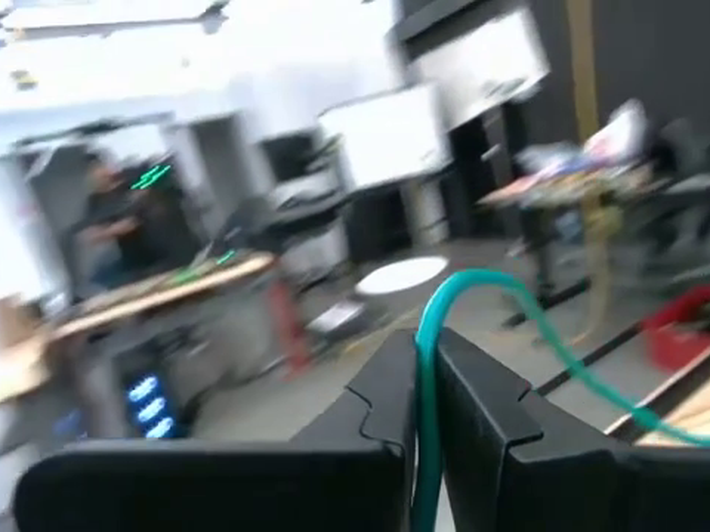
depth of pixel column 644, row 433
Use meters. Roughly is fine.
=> 0.6
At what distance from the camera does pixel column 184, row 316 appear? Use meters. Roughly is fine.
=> 3.0
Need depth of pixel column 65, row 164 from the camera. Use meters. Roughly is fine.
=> 3.5
